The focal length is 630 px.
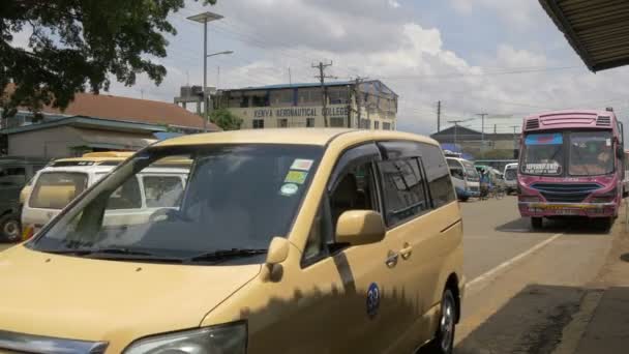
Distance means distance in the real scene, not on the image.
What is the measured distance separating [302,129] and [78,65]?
681 inches

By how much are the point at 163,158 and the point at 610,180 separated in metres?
14.6

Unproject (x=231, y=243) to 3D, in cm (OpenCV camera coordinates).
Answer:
(-41, 33, 312)

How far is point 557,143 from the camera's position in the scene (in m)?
16.7

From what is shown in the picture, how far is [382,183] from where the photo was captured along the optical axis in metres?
4.27

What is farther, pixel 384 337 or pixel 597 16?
pixel 597 16

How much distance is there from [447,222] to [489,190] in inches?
1374

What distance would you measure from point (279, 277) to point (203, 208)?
833 mm

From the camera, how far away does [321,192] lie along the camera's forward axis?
3385 mm

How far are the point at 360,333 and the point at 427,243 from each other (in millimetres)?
1412

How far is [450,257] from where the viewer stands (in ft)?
17.7

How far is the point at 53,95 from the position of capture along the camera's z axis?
20.5 m

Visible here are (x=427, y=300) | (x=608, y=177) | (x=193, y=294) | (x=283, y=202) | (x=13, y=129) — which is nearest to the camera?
(x=193, y=294)

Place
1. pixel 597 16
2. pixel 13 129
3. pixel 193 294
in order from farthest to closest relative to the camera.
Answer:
pixel 13 129 → pixel 597 16 → pixel 193 294

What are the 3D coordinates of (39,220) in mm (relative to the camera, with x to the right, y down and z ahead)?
(-3990, 639, 9172)

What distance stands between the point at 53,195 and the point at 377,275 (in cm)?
715

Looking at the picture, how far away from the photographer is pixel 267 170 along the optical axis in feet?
11.7

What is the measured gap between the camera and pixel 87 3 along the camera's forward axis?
639 inches

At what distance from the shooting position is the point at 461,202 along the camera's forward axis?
32.7m

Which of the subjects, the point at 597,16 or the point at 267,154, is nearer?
the point at 267,154

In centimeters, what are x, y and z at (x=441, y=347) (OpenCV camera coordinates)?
(105, 141, 523)

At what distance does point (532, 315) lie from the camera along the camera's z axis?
7344 millimetres

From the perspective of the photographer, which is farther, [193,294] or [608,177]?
[608,177]
